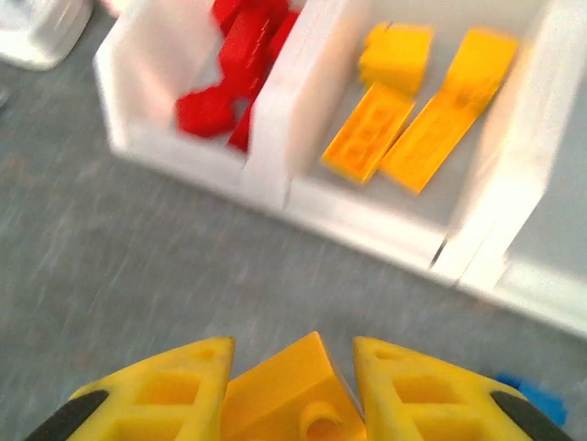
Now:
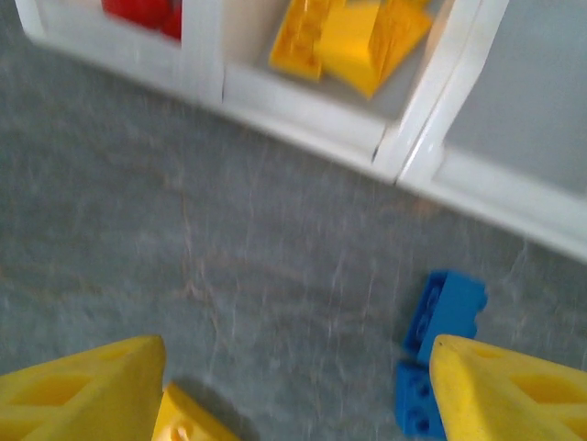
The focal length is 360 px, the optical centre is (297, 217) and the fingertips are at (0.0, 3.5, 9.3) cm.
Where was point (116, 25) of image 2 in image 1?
[190, 141]
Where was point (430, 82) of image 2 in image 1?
[492, 198]
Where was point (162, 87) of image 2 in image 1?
[228, 194]
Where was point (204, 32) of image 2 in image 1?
[269, 150]
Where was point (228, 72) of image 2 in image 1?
[290, 184]
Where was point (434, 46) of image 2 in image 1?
[492, 163]
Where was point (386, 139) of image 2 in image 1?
[447, 247]
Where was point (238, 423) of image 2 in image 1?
out of view
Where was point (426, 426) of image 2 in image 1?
out of view
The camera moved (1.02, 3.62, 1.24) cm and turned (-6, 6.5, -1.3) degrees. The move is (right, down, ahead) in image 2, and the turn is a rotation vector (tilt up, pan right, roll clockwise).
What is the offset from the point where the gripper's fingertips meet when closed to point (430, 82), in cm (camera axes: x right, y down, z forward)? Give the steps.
In image 1: (492, 198)
Lens distortion: small
Corrected for the turn = (492, 198) rotated by (6, -6.5, 1.3) degrees = (444, 166)
Disparity in y = 166 − 82 = 84 px
Pixels from centre = 166 − 217 = -51 px
Depth = (focal length × move down − pixels from centre × move ahead) ÷ disparity = (360 × 3.62 − (-51) × 1.24) ÷ 84 = (1303.2 − (-63.24)) ÷ 84 = 1366.44 ÷ 84 = 16.3 cm
Right of the camera = (x − centre x) × depth ÷ focal length = (430 − 297) × 16.3 ÷ 360 = 6.0 cm
Down from the camera = (y − centre y) × depth ÷ focal length = (82 − 217) × 16.3 ÷ 360 = -6.1 cm
From the fingertips = (right, down, depth) − fingertips = (6.0, -6.1, 16.3) − (0.0, 3.5, 9.3) = (6.0, -9.6, 7.0) cm
Between the fingers? no
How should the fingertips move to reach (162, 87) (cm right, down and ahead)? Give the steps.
In image 1: (228, 194)
Lens distortion: small
Corrected for the turn = (228, 194) rotated by (6, -6.5, 1.3) degrees = (184, 152)
Disparity in y = 152 − 87 = 65 px
Pixels from centre = 152 − 217 = -65 px
Depth = (focal length × move down − pixels from centre × move ahead) ÷ disparity = (360 × 3.62 − (-65) × 1.24) ÷ 65 = (1303.2 − (-80.6)) ÷ 65 = 1383.8 ÷ 65 = 21.3 cm
Right of the camera = (x − centre x) × depth ÷ focal length = (162 − 297) × 21.3 ÷ 360 = -8.0 cm
Down from the camera = (y − centre y) × depth ÷ focal length = (87 − 217) × 21.3 ÷ 360 = -7.7 cm
From the fingertips = (right, down, depth) − fingertips = (-8.0, -7.7, 21.3) − (0.0, 3.5, 9.3) = (-8.0, -11.2, 12.0) cm
Between the fingers? no
